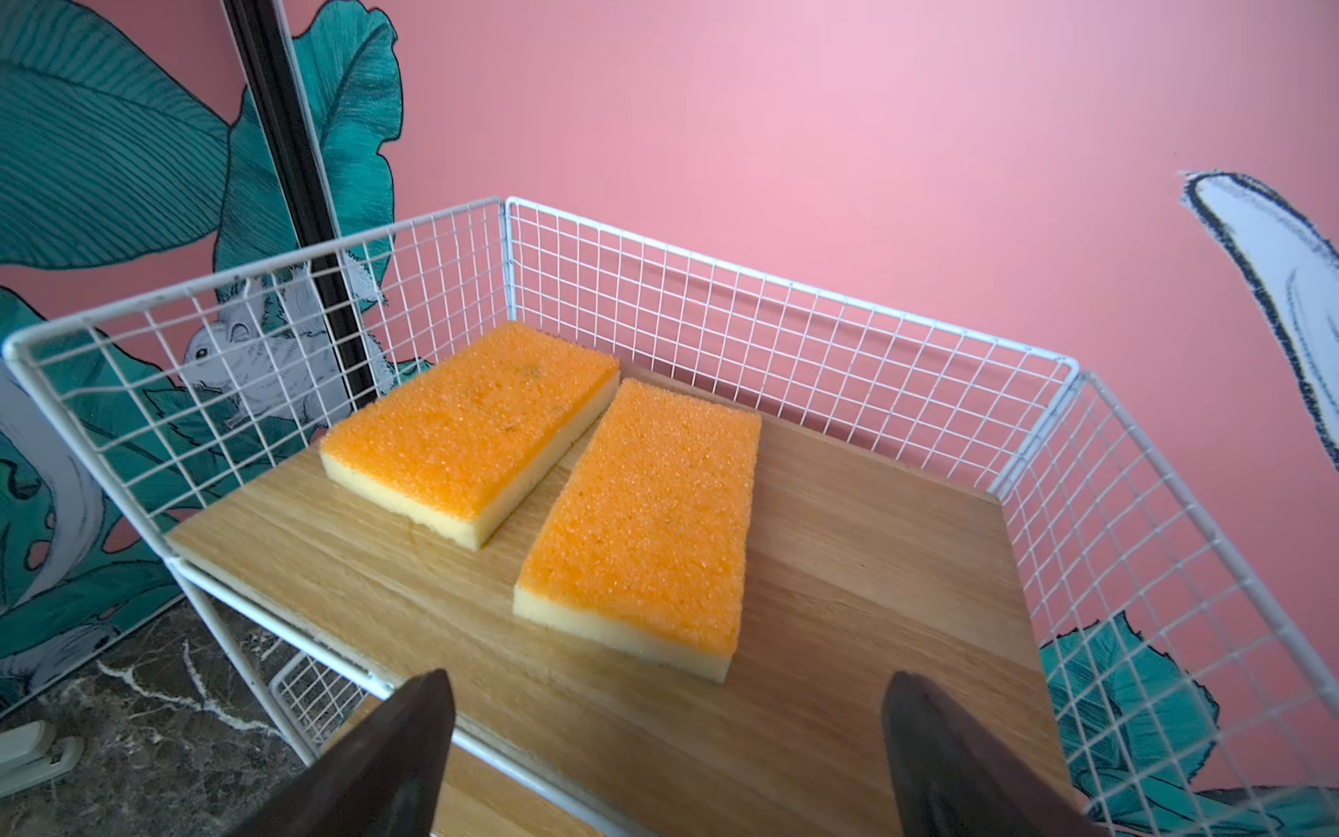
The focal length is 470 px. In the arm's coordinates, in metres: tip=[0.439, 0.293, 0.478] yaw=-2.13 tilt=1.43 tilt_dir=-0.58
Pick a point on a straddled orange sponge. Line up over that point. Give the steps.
Straddled orange sponge: pixel (448, 451)
Spot straight below the gripper: (636, 800)
Error right in the picture ≈ -0.076 m
Error up in the picture ≈ 0.093 m
Picture right, in the arm's axes = (cos(yaw), sin(yaw)) = (cos(-2.13), sin(-2.13)) = (-0.531, -0.848)
Picture up, in the arm's axes = (-sin(yaw), cos(yaw)) = (0.848, -0.531)
Move = error right × picture right + error up × picture up = -0.076 × (-0.531, -0.848) + 0.093 × (0.848, -0.531) = (0.119, 0.015) m
Goal = tip + move = (0.439, 0.293) + (0.119, 0.015) = (0.558, 0.308) m
Length of the move = √(0.119² + 0.015²) = 0.120 m
Lined up already (within 0.02 m)? 0.120 ≥ 0.02, so no
